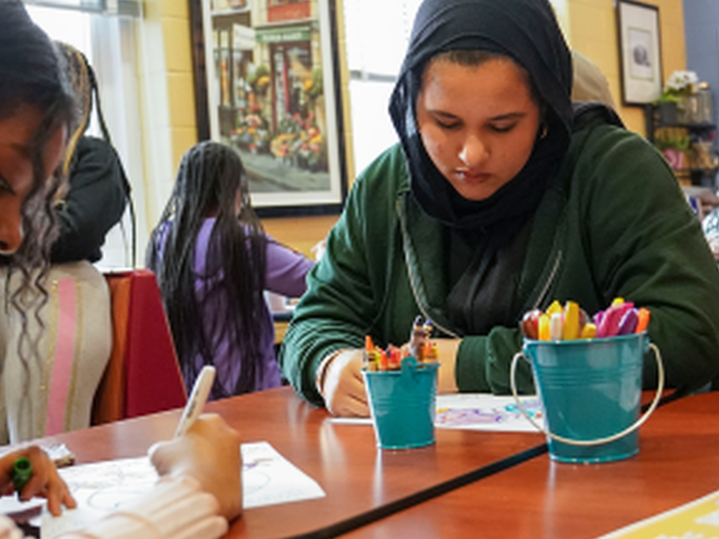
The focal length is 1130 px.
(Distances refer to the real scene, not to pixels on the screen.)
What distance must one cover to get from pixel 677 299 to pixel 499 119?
13.2 inches

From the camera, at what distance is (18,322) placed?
2.39 meters

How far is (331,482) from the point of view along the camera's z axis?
1020 mm

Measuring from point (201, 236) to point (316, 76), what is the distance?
1.58 metres

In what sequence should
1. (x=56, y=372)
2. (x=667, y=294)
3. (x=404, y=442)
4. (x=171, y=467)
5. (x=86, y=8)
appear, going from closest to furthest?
(x=171, y=467) → (x=404, y=442) → (x=667, y=294) → (x=56, y=372) → (x=86, y=8)

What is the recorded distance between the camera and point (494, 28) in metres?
1.47

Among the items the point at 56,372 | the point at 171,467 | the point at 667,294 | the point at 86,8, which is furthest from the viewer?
the point at 86,8

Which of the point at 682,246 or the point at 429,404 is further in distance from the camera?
the point at 682,246

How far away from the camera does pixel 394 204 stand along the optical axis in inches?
66.3

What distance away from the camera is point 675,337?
1.34 m

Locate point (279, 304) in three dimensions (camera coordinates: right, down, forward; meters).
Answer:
(-0.28, 0.13, 4.05)

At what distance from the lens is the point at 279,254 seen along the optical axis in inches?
137

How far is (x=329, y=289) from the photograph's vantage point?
170 centimetres

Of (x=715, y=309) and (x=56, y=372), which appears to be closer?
(x=715, y=309)

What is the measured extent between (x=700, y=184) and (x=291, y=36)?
339 centimetres

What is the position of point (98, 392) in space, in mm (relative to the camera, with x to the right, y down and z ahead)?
(-551, 263, 2482)

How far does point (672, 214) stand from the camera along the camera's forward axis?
4.86 feet

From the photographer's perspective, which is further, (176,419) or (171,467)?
(176,419)

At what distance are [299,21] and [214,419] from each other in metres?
3.85

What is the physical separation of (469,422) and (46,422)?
4.48ft

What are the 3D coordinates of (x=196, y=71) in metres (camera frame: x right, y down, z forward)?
(-0.59, -0.73, 4.29)

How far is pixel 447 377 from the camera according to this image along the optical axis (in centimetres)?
146

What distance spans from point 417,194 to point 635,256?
1.14 feet
